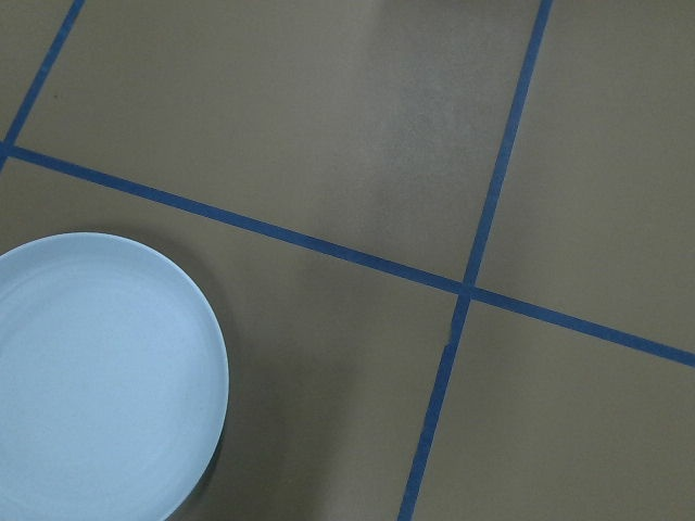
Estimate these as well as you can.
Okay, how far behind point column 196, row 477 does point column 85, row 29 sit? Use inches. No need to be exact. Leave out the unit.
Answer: 4
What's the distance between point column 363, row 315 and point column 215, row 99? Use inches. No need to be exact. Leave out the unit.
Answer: 9
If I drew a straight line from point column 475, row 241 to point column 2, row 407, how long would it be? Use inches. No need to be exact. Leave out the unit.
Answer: 15
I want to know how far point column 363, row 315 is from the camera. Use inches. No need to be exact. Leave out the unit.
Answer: 16
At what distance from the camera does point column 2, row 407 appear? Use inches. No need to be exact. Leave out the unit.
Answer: 15
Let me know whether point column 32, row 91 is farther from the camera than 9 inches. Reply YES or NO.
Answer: YES
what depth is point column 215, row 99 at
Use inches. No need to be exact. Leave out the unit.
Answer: 17
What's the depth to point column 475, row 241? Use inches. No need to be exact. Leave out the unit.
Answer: 16
